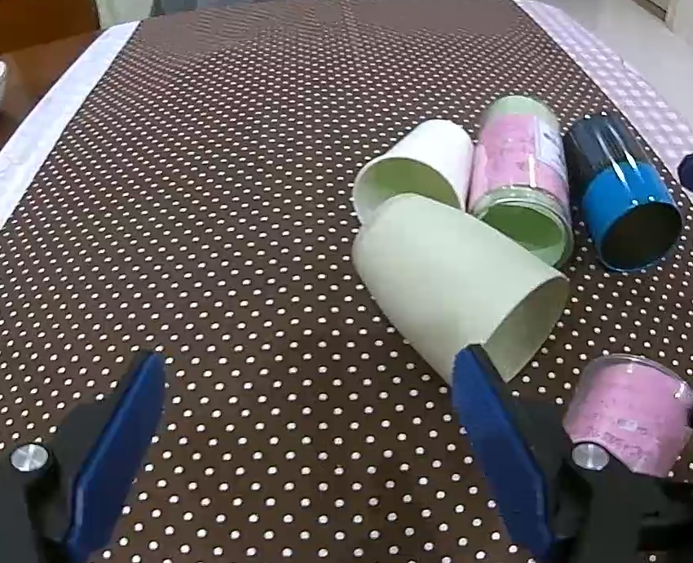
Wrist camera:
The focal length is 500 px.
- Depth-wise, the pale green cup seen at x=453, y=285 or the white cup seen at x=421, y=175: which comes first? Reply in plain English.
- When the pale green cup seen at x=453, y=285 and the white cup seen at x=421, y=175 are compared by distance to the camera, the closer is the pale green cup.
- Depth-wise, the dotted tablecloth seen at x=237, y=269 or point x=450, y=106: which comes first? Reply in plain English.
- When the dotted tablecloth seen at x=237, y=269 and point x=450, y=106 are compared by distance to the camera, the closer is the dotted tablecloth seen at x=237, y=269.
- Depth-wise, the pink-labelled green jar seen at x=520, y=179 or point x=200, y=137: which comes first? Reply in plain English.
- When the pink-labelled green jar seen at x=520, y=179 and point x=200, y=137 are compared by distance to the camera, the closer is the pink-labelled green jar seen at x=520, y=179.
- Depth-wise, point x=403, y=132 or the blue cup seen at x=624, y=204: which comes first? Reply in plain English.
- When point x=403, y=132 and the blue cup seen at x=624, y=204 are compared by distance to the camera, the closer is the blue cup seen at x=624, y=204.
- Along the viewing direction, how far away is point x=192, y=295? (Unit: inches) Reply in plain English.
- The camera sees point x=192, y=295 at a depth of 12.7 inches.
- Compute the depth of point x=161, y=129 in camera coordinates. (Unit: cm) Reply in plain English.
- The camera sees point x=161, y=129 at a depth of 46.2 centimetres.
